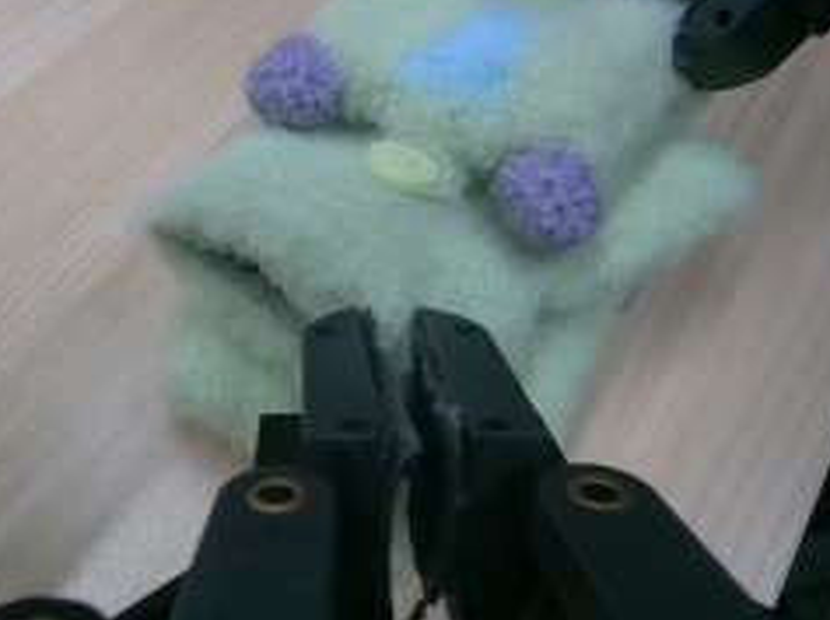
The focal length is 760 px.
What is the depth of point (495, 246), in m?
0.10
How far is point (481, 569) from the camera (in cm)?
7.4
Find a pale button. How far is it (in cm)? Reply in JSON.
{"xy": [404, 169], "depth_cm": 11.4}
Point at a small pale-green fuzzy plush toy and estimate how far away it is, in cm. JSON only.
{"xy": [474, 176], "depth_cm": 11.6}
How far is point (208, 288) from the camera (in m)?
0.11
